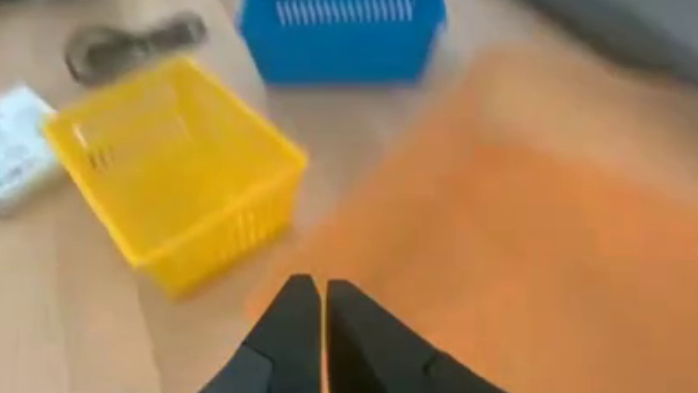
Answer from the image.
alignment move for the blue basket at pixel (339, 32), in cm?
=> The move is 3.5 cm right and 3.9 cm up.
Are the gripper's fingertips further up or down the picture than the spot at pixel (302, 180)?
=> In the picture, the gripper's fingertips appear further down.
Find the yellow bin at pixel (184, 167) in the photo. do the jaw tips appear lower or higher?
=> The jaw tips are lower in the photo.
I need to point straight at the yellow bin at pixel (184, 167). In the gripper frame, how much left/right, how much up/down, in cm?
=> The in-plane displacement from the gripper axis to the yellow bin at pixel (184, 167) amounts to 7.5 cm left and 5.0 cm down.
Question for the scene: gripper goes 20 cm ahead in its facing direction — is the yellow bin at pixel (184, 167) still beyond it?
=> Yes.
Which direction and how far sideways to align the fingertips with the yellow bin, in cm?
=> It comes to 7.5 cm left.
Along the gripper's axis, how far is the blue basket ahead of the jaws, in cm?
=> Something like 32.9 cm.
